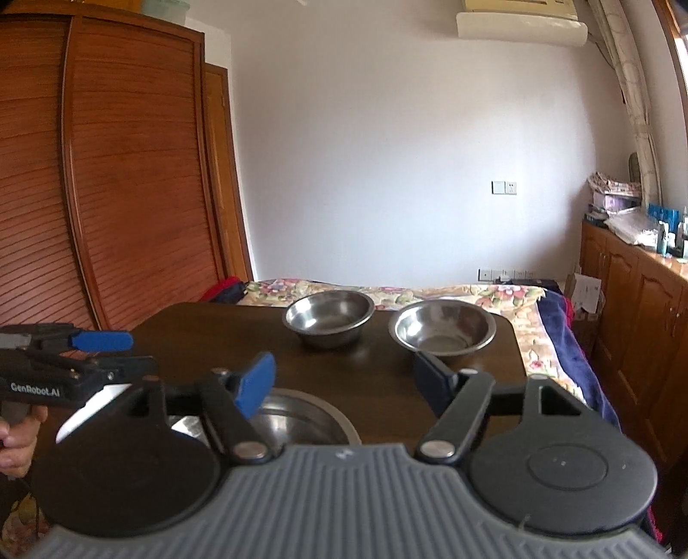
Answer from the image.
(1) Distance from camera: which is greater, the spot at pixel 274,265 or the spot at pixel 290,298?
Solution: spot at pixel 274,265
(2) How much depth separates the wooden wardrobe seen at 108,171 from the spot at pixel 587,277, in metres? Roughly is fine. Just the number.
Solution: 0.7
